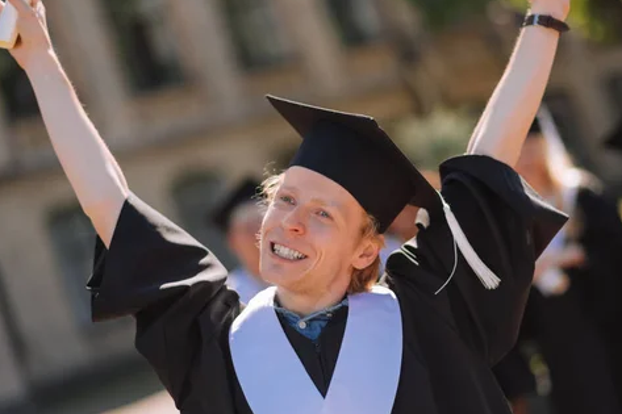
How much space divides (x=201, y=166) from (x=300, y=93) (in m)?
3.19

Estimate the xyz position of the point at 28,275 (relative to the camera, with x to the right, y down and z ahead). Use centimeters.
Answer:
(-516, 125, 4062)

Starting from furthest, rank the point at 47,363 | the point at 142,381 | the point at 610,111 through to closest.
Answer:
the point at 610,111, the point at 47,363, the point at 142,381

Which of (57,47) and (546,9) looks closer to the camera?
(546,9)

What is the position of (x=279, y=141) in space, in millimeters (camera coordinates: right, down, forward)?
(-652, -1359, 45920)

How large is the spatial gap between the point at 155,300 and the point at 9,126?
120 ft

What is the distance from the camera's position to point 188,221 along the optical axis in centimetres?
4361

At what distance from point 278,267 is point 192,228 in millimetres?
37599

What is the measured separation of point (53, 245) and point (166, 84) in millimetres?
5085

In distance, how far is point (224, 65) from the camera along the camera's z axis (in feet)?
149

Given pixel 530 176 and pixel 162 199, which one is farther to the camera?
pixel 162 199

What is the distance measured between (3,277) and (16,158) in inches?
97.6

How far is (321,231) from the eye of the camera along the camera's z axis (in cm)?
576

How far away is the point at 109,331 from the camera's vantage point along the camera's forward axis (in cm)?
4129

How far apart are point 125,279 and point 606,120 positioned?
4788cm

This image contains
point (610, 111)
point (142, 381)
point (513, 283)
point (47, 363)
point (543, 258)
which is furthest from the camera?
point (610, 111)

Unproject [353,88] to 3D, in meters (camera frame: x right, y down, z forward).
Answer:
(0.90, -2.53, 47.49)

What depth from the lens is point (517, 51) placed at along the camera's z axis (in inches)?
247

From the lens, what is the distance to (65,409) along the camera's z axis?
34067 millimetres

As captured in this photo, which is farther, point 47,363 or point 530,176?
point 47,363

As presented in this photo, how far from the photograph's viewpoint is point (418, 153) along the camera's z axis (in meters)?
31.0

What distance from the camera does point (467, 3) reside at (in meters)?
40.1

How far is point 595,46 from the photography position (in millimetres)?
53598
